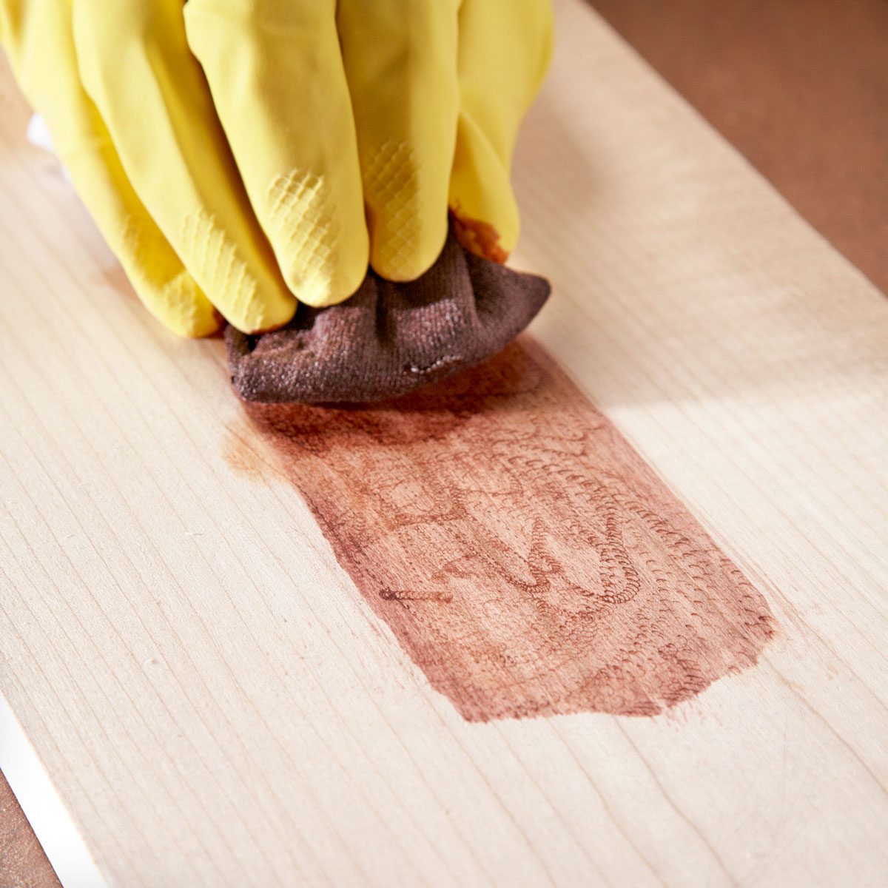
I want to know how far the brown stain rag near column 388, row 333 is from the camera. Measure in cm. about 45.5 centimeters
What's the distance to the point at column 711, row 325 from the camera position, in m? about 0.493 meters
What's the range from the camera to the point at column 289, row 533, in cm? about 43.6 centimeters
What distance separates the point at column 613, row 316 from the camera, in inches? about 19.5 inches
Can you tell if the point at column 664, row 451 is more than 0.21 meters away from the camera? yes
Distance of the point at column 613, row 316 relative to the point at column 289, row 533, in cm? about 12.6 centimeters
